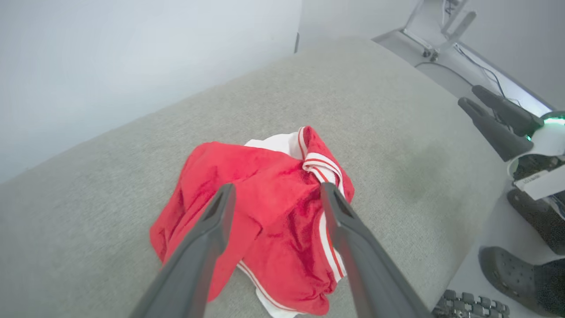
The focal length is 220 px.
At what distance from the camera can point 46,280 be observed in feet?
0.723

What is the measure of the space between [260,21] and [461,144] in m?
0.541

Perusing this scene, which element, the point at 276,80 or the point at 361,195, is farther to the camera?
the point at 276,80

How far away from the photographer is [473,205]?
1.169 feet

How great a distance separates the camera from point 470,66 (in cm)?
120.6

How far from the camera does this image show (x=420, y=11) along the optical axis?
50.16 inches

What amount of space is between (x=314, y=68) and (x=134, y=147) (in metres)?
0.379

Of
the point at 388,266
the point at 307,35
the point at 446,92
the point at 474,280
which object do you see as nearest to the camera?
the point at 388,266

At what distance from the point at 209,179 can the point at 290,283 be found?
142 millimetres

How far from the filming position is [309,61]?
19.24 inches

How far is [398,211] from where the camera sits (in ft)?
1.060

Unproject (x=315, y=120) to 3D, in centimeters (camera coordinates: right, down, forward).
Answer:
(5.7, -8.5, 38.2)

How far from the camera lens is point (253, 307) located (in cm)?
23.7

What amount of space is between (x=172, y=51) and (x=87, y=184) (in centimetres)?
32.3

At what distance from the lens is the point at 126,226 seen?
0.845 feet

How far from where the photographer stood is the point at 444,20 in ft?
3.907

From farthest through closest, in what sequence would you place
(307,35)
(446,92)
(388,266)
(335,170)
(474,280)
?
(307,35) > (474,280) > (446,92) > (335,170) > (388,266)

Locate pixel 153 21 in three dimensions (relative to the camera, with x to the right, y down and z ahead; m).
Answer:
(-0.243, -0.275, 0.391)

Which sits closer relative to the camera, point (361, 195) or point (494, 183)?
point (361, 195)

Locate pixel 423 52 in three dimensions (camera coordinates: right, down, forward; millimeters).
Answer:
(822, -679, 1232)

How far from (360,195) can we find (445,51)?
58.30 inches

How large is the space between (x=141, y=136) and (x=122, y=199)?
0.111 meters

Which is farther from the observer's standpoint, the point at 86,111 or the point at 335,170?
the point at 86,111
